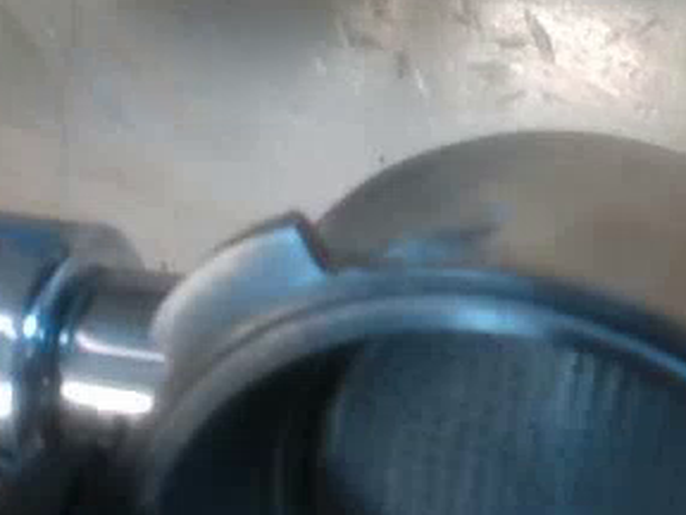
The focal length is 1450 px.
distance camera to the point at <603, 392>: 4.7 inches.
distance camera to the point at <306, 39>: 9.9 inches.
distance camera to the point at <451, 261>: 3.8 inches.
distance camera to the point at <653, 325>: 3.6 inches.
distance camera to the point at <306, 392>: 4.9 inches.
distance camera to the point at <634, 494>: 4.8 inches.
